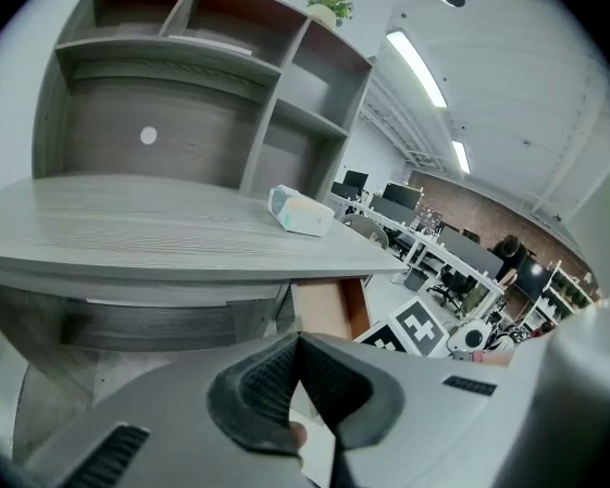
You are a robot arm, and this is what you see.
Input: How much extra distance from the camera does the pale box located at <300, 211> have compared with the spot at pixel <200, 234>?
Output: 9.8 cm behind.
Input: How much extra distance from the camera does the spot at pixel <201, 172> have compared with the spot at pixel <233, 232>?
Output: 22.1 cm behind.
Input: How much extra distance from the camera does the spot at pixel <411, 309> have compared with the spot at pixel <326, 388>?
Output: 8.8 cm behind.
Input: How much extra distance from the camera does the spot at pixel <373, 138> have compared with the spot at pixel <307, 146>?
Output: 302.0 cm behind.
